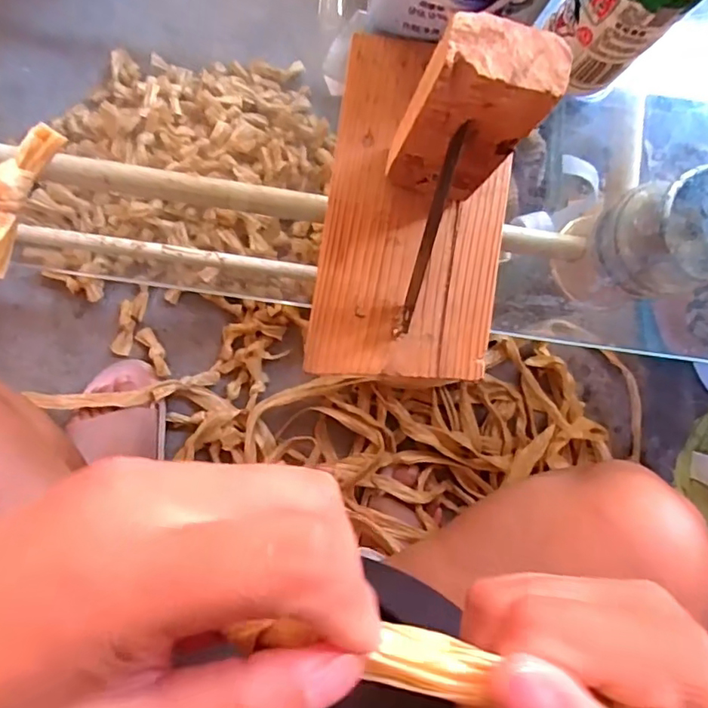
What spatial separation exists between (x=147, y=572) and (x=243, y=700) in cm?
4.0

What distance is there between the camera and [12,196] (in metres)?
0.267

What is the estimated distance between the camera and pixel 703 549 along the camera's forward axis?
1.123 feet

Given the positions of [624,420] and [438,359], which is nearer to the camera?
[438,359]

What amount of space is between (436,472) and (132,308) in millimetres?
453

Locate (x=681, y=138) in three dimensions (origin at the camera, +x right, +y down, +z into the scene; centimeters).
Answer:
(19.6, -12.9, 32.8)

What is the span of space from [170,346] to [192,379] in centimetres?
6.4

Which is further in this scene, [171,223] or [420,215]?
[171,223]

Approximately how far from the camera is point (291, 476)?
0.151 m

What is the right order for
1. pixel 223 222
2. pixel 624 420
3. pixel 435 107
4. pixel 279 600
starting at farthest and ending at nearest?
pixel 624 420 > pixel 223 222 > pixel 435 107 > pixel 279 600

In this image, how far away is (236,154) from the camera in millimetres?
687

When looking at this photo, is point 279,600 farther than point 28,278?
No

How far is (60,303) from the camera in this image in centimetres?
70.0

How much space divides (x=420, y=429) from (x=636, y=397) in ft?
1.088

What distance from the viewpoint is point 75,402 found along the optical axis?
671mm

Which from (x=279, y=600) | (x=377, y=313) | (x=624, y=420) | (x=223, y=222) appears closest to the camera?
(x=279, y=600)

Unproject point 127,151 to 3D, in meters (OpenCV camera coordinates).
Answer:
(-0.269, -0.241, 0.668)

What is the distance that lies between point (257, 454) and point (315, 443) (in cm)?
7.4

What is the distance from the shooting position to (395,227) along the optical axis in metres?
0.269

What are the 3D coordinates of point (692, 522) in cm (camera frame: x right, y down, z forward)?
(21.5, 10.7, 35.0)

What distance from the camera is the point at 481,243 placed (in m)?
0.274

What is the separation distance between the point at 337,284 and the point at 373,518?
493mm

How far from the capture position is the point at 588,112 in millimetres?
550
